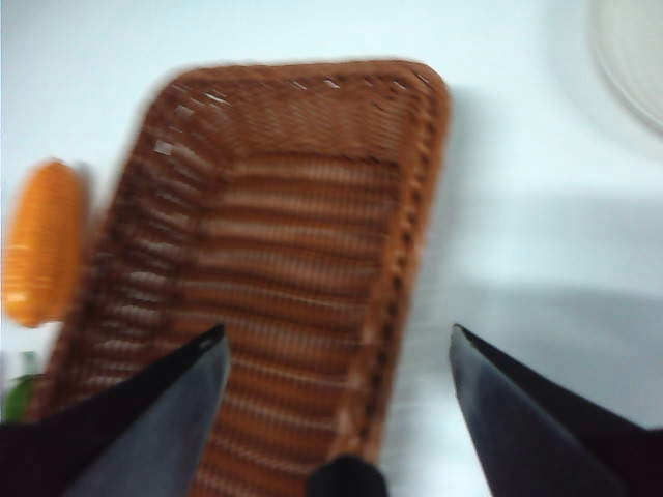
Q1. depth of the spot at pixel 61,99 relative to the spot at pixel 600,229, how much more
Give it in cm.
A1. 19.0 centimetres

Q2. Do you have the basket in sight?
A2. yep

Q3. Is the spot at pixel 293,311 at less than 48 centimetres from the camera?
A3. yep

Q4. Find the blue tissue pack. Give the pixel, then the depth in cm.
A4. I don't see the blue tissue pack anywhere in the frame.

